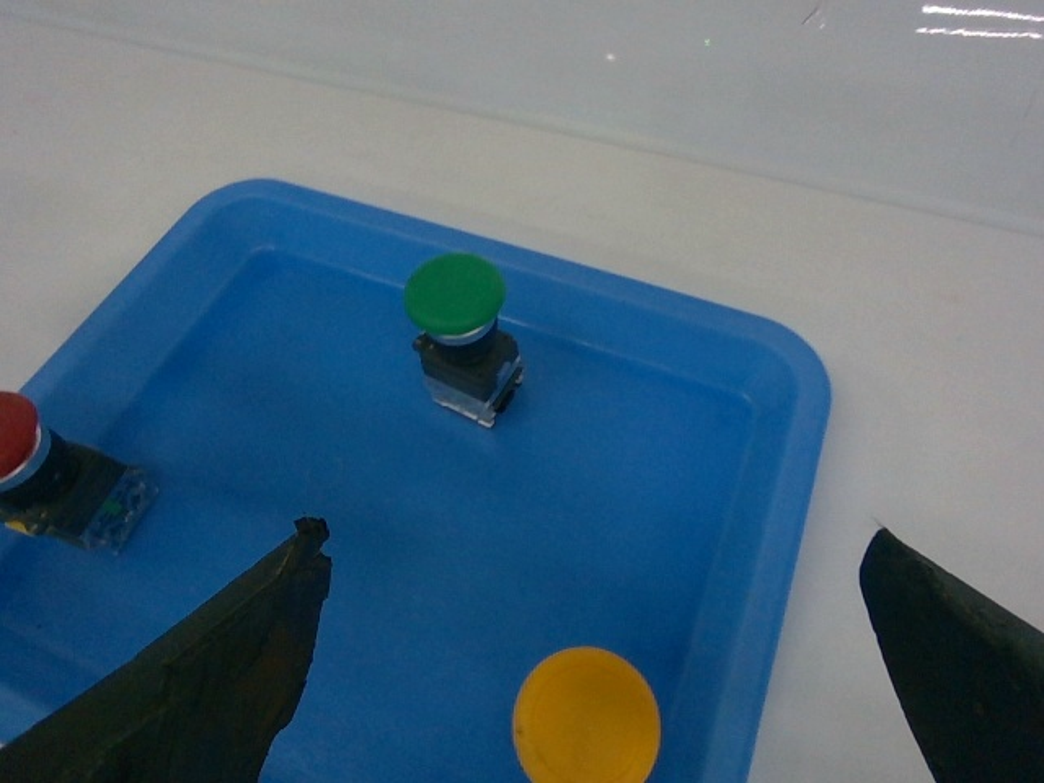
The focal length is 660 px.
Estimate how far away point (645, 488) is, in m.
0.284
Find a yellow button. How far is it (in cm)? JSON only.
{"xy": [586, 715], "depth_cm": 17.1}
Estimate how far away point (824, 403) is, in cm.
26.9
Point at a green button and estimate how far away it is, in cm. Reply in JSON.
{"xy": [454, 294], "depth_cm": 24.6}
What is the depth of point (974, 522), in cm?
27.3
